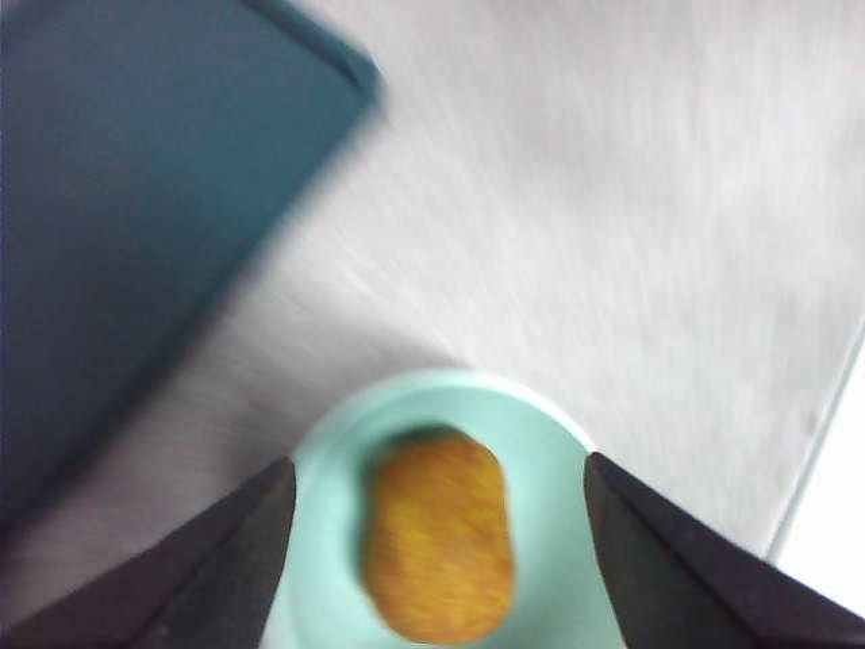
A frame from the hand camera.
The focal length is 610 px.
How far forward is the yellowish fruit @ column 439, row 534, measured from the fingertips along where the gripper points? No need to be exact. Close to 6 centimeters.
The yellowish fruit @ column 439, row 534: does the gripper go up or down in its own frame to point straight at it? You'd move down.
